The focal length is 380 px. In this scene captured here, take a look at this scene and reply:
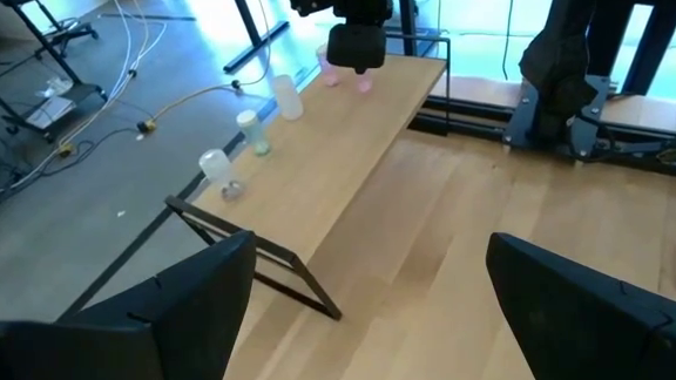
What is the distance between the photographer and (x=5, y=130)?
114.29 inches

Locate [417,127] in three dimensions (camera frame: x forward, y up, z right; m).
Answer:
(0.714, 0.118, 0.149)

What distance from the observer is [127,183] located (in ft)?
7.38

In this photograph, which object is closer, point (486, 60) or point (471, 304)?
point (471, 304)

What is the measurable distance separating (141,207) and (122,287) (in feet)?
1.69

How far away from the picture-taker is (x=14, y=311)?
5.790 ft

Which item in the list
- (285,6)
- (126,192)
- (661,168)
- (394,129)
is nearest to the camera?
(394,129)

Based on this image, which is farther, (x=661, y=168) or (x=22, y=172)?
(x=22, y=172)

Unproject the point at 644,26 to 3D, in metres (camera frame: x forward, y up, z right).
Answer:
(1.278, 0.557, 1.044)

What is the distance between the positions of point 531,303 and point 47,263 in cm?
243.8

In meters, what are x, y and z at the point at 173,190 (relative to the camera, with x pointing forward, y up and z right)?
(2.118, -0.003, -0.924)

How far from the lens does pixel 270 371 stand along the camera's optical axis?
47.3 centimetres

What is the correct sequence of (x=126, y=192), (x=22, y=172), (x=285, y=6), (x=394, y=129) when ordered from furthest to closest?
(x=285, y=6)
(x=22, y=172)
(x=126, y=192)
(x=394, y=129)

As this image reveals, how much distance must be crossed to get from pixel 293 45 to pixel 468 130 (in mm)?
2650

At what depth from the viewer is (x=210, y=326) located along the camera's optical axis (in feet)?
0.26

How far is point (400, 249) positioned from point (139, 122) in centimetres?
268.7

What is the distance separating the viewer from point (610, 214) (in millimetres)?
515

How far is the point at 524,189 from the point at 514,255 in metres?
0.54

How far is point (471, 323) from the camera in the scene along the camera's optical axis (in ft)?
1.50

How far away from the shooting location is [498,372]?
1.366ft

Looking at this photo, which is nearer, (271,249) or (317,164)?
(271,249)

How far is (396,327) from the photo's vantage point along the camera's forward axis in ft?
1.56

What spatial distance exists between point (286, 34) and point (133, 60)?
59.52 inches
